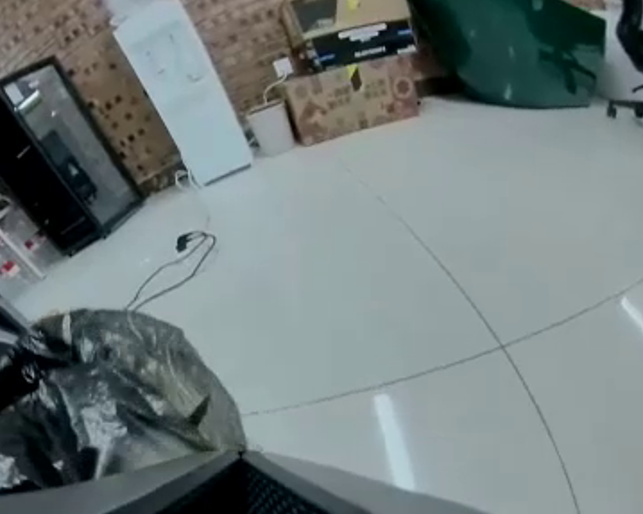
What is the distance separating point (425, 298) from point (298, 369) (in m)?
0.257

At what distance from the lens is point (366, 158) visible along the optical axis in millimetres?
1056

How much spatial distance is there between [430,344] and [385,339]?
0.070 m

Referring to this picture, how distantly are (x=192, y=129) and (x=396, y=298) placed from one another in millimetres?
1165

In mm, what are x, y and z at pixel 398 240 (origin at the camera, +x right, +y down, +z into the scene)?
(171, -38, 627)

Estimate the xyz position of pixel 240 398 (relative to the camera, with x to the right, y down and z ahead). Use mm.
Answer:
(-122, 227, 380)

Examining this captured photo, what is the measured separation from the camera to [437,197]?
2.431 ft

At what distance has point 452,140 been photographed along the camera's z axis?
3.456 ft

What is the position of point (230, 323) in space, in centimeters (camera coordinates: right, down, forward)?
(-18.5, 13.4, 52.2)

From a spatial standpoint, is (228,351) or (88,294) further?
(88,294)

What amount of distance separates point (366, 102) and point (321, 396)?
134.0 centimetres

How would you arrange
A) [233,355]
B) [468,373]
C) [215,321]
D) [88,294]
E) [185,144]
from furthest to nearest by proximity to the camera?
[185,144], [88,294], [215,321], [233,355], [468,373]

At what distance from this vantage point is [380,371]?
38.8cm

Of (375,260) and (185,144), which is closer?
(375,260)

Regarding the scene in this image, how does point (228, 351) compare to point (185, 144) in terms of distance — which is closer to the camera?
point (228, 351)

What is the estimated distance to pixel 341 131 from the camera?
134.4 centimetres

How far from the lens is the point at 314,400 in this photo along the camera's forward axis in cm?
36.5

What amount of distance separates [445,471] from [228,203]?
1042 mm

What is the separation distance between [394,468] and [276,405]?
0.622 ft

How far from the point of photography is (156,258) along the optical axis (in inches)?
32.98

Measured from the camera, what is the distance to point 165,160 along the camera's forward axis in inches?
60.18

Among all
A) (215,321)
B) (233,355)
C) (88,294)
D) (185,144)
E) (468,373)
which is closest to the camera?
(468,373)

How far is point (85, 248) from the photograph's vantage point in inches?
48.97
